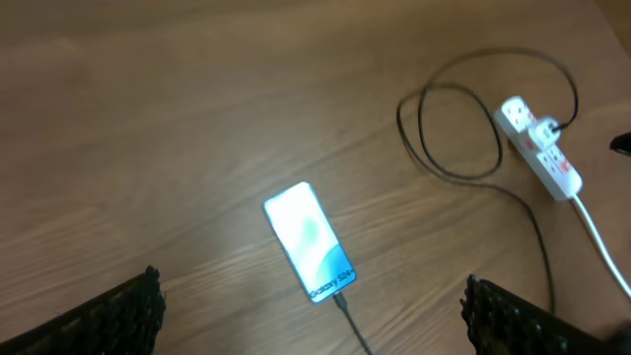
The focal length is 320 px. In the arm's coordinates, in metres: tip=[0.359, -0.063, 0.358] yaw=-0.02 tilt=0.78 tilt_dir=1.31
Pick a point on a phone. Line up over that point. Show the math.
Phone: at (303, 230)
Where the gripper would land: (251, 278)
Offset right in the picture ≈ 0.069 m
Offset up in the picture ≈ 0.067 m
Picture right, in the arm's axes = (cos(yaw), sin(yaw)) = (cos(-0.02), sin(-0.02)) = (1.000, -0.020)
Picture up, in the arm's axes = (-sin(yaw), cos(yaw)) = (0.020, 1.000)
Move = offset right × picture right + offset up × picture up = 0.069 × (1.000, -0.020) + 0.067 × (0.020, 1.000) = (0.070, 0.066) m
Goal = tip + move = (0.359, -0.063) + (0.070, 0.066) = (0.429, 0.003) m
Length of the move = √(0.070² + 0.066²) = 0.096 m
Lined up before moving (within 0.02 m)? 0.096 ≥ 0.02, so no
